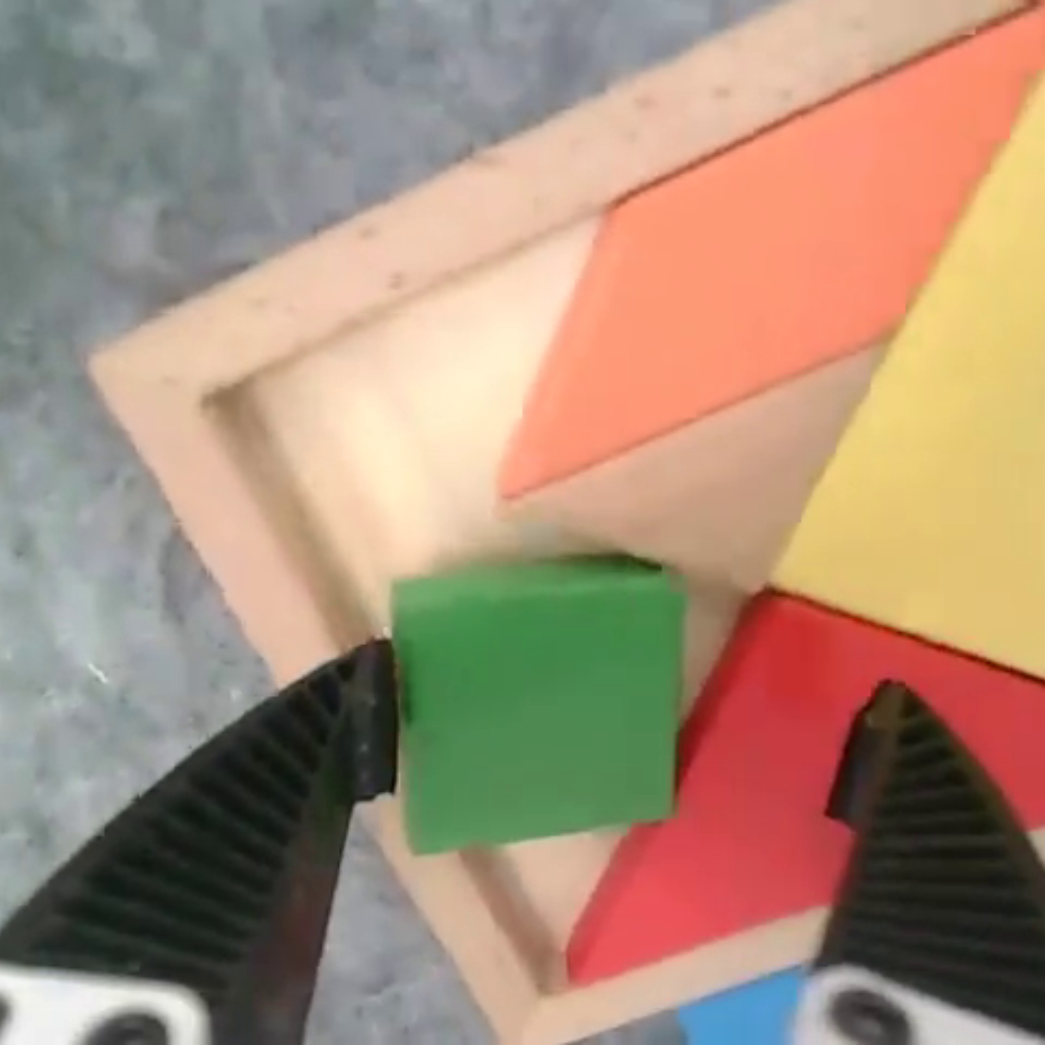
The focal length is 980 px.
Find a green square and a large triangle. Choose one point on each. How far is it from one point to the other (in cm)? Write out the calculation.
Green square: pixel (532, 699), depth ≈ 12.7 cm
Large triangle: pixel (996, 434), depth ≈ 12.2 cm
Difference across the image ≈ 6.6 cm
Depth difference = 12.7 - 12.2 = 0.5 cm
Total distance = √(difference across the image² + depth difference²) = √(6.6² + 0.5²) = 6.6 cm
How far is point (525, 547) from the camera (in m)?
0.13
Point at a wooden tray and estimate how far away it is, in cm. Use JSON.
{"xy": [323, 286], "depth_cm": 11.7}
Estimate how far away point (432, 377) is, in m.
0.13
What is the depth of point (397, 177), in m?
0.12
